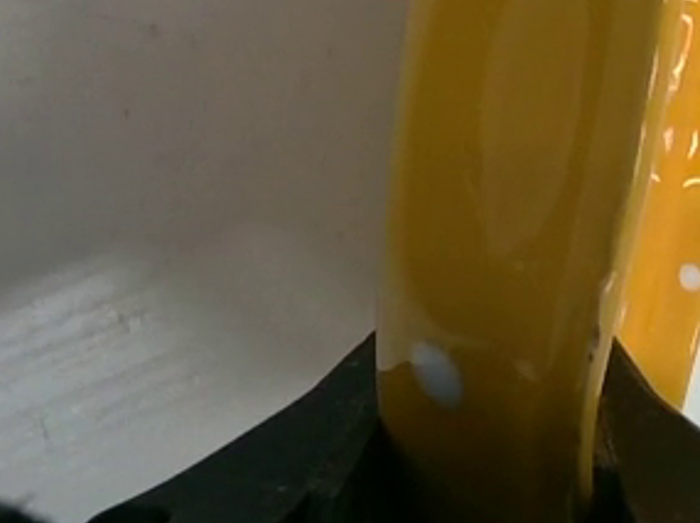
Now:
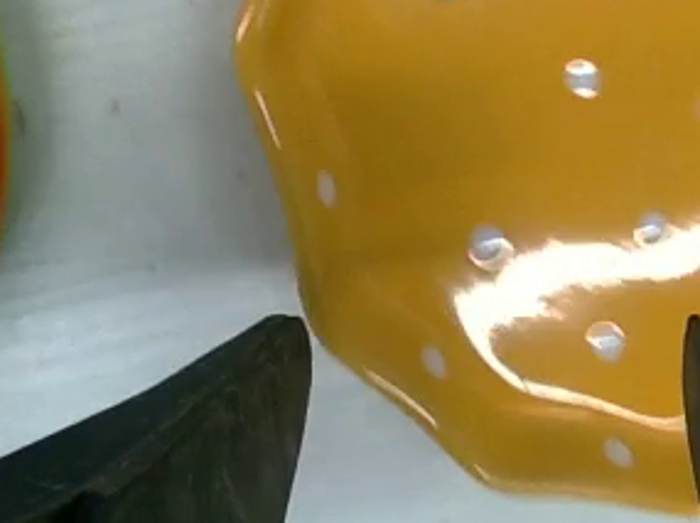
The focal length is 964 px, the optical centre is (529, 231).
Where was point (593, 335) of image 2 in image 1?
hidden
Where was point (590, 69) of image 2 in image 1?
moved
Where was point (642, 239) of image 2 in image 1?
hidden
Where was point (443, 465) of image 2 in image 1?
hidden
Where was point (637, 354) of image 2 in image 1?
hidden
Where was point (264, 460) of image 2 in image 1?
on the gripper
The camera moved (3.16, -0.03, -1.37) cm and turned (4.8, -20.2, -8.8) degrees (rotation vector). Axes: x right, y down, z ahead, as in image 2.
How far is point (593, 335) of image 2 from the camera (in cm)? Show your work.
Match in image 1: hidden, so can't triangulate
Depth by eye ≈ 20.9 cm
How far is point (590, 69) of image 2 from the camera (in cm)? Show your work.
Match in image 1: it moved, so can't triangulate
Depth by eye ≈ 19.2 cm
